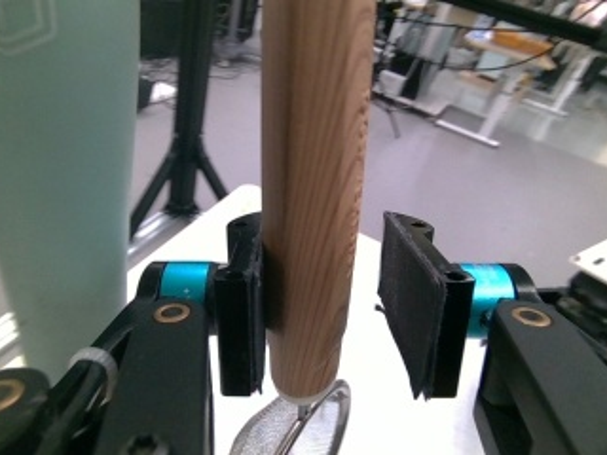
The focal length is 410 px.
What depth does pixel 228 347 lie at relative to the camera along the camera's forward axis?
78 millimetres

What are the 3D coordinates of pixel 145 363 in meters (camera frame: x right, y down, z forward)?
(-0.022, 0.019, 0.057)

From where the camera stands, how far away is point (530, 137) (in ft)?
12.372

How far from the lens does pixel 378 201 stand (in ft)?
7.001

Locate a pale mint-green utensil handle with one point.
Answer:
(46, 160)

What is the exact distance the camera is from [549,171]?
3.164m

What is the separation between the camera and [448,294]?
2.92 inches

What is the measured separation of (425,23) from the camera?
3421 mm

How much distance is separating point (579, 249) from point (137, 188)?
7.521 ft

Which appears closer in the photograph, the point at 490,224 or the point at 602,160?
the point at 490,224

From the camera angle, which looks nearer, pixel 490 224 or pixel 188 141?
pixel 188 141

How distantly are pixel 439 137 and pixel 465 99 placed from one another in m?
1.165

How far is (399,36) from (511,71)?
37.27 inches

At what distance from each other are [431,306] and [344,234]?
0.022 m

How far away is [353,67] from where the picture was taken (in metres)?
0.073

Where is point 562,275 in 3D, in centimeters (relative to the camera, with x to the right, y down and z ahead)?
(124.0, 23.2, 201.6)

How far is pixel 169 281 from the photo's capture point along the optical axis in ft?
0.265

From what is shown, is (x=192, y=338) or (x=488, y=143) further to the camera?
(x=488, y=143)
